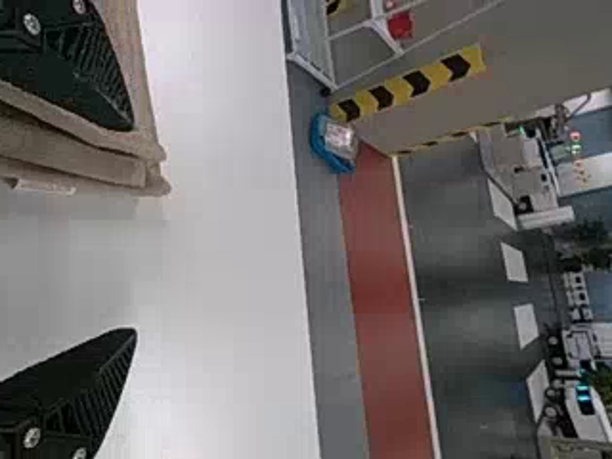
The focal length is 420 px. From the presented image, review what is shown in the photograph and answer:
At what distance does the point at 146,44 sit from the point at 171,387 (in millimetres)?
223

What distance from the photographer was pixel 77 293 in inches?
8.42

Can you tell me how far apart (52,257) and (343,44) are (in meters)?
2.316

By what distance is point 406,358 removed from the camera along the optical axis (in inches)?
104.52

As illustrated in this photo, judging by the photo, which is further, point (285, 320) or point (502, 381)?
point (502, 381)

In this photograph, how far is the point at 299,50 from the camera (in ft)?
6.551

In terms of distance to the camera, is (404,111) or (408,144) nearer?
(404,111)

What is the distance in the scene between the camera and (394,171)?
3.085 meters

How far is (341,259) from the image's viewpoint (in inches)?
85.15

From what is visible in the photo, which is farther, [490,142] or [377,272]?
[490,142]

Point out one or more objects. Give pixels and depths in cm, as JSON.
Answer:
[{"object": "small white tag", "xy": [46, 186], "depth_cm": 20.9}]

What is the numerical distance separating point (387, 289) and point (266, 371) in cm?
236.9

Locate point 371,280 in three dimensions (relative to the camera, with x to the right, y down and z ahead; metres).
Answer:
(0.385, 0.297, 2.448)

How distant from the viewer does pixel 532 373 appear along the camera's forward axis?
602.0 cm

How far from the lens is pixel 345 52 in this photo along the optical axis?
2246 mm

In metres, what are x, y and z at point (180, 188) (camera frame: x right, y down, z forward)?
(-0.085, -0.028, 0.279)

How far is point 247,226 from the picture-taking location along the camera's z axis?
12.85 inches

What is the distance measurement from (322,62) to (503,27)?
0.858 metres
